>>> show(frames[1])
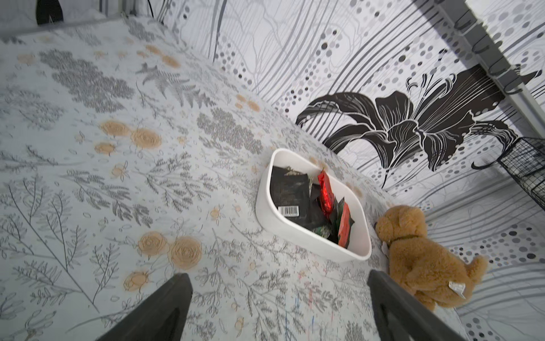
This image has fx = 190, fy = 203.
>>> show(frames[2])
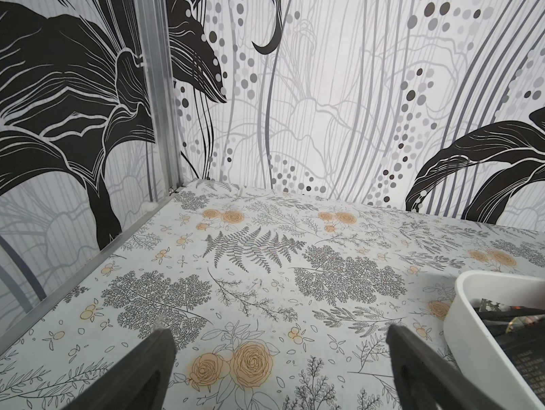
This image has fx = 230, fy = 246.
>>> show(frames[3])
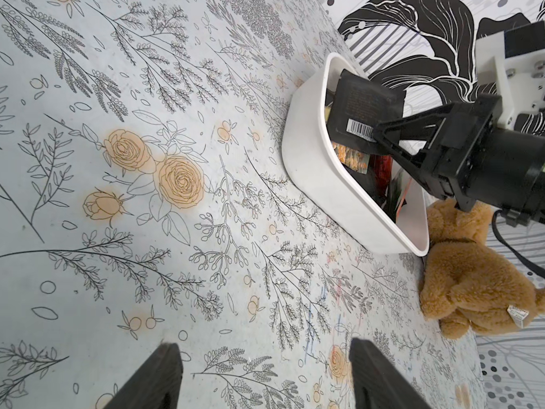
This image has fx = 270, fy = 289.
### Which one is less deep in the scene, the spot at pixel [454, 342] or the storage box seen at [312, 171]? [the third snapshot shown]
The storage box seen at [312, 171]

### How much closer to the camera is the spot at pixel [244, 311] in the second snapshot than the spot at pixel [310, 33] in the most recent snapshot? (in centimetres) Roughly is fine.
18 cm

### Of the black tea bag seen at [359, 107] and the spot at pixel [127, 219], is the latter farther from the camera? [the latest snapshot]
No

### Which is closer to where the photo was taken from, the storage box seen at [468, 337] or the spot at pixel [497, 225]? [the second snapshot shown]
The storage box seen at [468, 337]

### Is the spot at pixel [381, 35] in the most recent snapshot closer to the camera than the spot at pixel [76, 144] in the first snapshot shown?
No

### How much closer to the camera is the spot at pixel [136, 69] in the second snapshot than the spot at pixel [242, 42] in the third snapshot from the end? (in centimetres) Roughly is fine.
12 cm

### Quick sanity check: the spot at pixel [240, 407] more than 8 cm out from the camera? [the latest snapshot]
Yes

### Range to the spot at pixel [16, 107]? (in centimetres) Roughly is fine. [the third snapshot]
14 cm

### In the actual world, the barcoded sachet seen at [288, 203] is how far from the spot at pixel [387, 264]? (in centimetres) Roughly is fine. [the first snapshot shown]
34 cm

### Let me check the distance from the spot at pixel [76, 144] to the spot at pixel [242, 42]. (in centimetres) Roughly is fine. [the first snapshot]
43 cm

